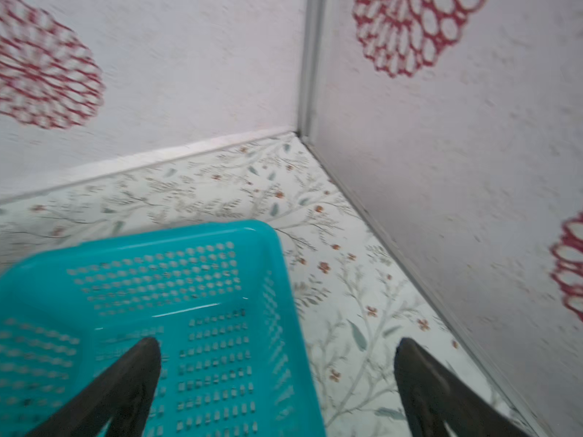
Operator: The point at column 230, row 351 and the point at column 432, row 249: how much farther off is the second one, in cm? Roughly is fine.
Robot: 10cm
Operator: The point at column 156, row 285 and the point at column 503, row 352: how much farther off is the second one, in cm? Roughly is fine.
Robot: 6cm
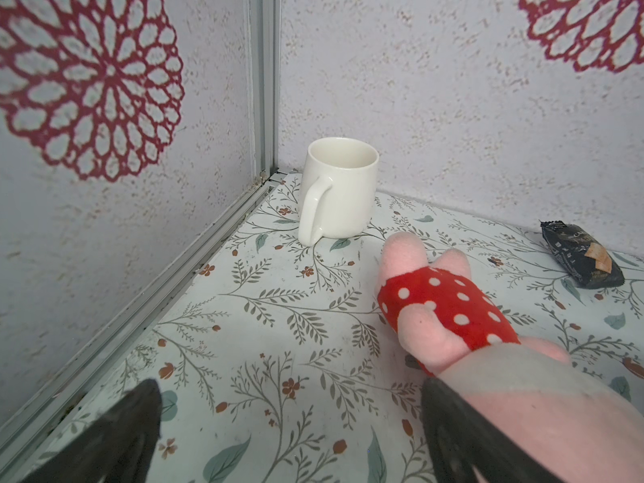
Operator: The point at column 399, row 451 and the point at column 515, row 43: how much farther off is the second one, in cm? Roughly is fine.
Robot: 14cm
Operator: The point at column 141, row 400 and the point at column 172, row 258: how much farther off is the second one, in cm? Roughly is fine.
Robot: 25cm
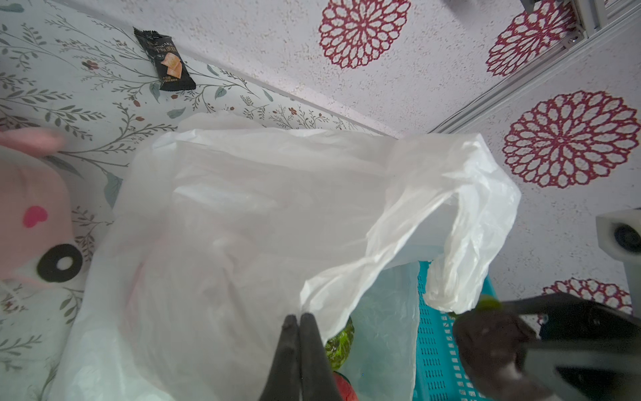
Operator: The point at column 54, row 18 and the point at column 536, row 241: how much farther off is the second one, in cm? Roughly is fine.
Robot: 26cm
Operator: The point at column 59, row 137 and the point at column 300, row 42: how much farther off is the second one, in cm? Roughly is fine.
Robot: 23cm
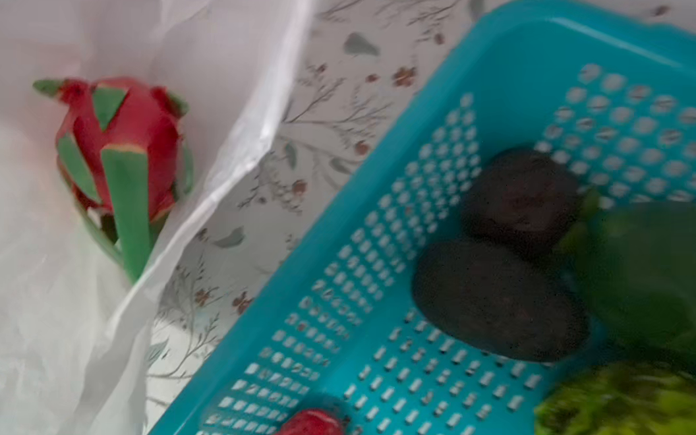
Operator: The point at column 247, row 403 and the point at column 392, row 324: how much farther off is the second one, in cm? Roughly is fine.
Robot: 7cm
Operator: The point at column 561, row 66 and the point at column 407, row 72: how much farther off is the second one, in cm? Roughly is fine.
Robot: 11cm
